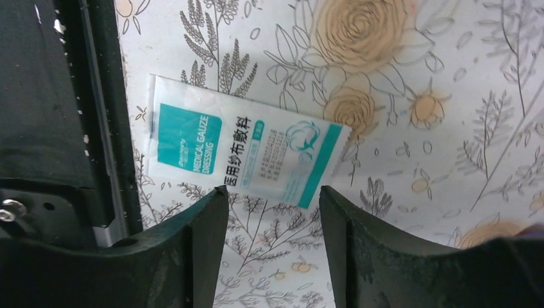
Between pixel x=41, y=82 and pixel x=267, y=287, the greater distance from the camera belongs to pixel x=267, y=287.
For pixel x=446, y=137 versus pixel x=172, y=34, closer to the camera is pixel x=172, y=34.
Pixel x=267, y=287 and pixel x=462, y=154 sit about 6.4 inches from each other.
Relative to the camera, pixel x=231, y=236 sits at a depth of 7.4 inches.
In this image, the depth of pixel x=462, y=154 is roughly 6.0 inches.
The straight-line distance between pixel x=231, y=236 and pixel x=52, y=133 is 4.7 inches.
